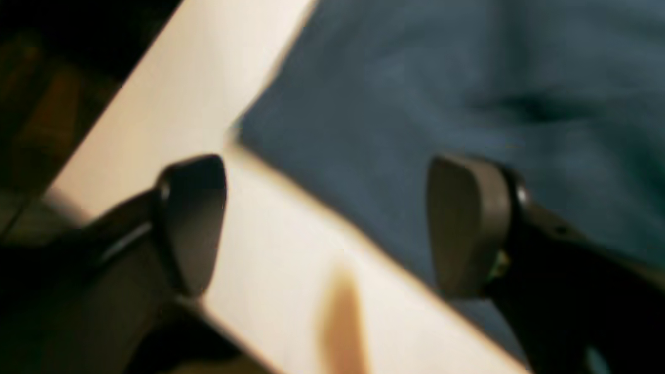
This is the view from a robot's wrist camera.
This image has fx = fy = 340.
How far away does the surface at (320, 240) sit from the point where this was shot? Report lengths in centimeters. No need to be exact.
21

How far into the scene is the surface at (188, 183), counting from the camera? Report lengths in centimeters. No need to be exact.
8

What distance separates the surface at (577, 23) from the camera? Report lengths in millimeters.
209

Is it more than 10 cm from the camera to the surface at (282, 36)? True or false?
true

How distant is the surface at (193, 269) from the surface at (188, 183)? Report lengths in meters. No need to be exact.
0.02

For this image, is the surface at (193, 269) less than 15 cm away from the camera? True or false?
true

